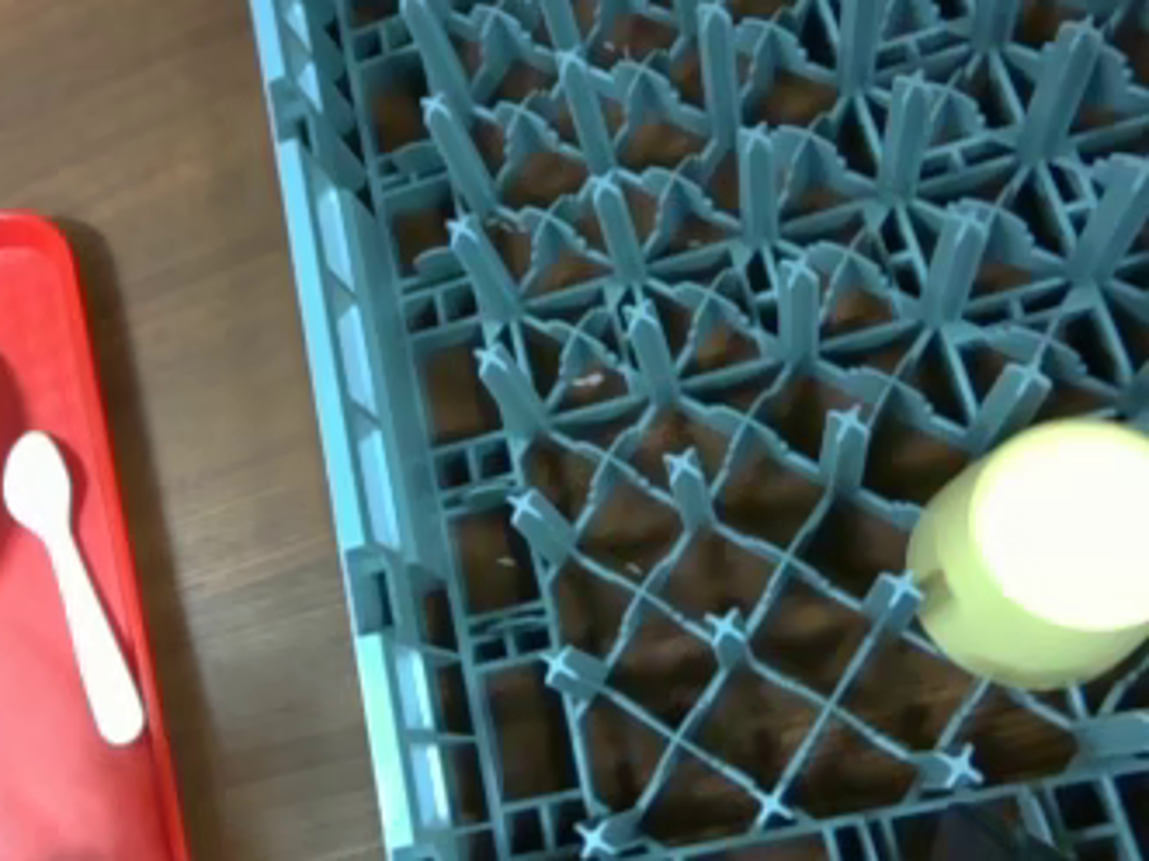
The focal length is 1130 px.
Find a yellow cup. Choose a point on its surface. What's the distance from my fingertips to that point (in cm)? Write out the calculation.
Where the fingertips would meet: at (434, 855), depth ~ 9.5 cm
Yellow cup: at (1063, 546), depth ~ 29.3 cm
Forward = object depth - fingertip depth = 29.3 - 9.5 = 19.8 cm
Right of the fingertips ~ 16.4 cm
Down from the fingertips ~ -0.7 cm
Straight-line distance = sqrt(forward**2 + right**2 + down**2) = sqrt(19.8**2 + 16.4**2 + (-0.7)**2) = 25.7 cm
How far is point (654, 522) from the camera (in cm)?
43.7
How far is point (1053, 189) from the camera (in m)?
0.418
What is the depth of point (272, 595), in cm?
48.3
